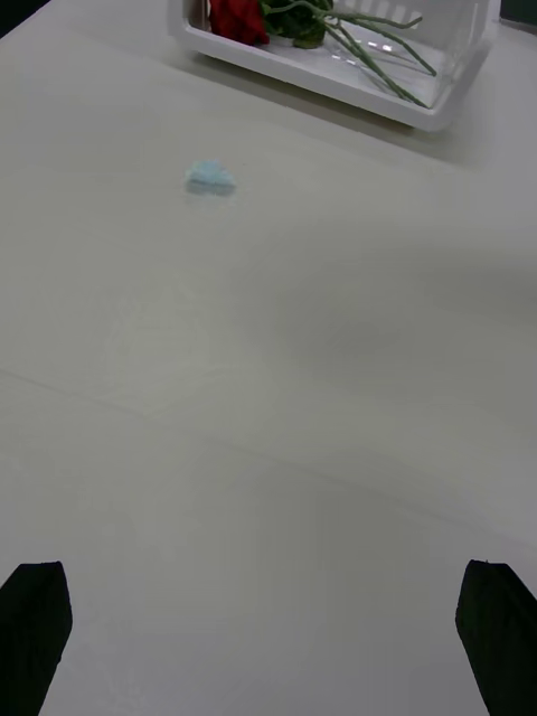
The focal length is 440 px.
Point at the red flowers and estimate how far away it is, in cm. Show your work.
Position in the image: (236, 19)
Edge pixels: (210, 22), (263, 22)
Size in the image = 263 - 210 = 53 px
True size ~ 6.6 cm
Depth = focal length * true size / size in the image = 440 * 6.6 / 53 = 54.8 cm
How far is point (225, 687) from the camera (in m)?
0.251
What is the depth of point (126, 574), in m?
0.271
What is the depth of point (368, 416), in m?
0.350
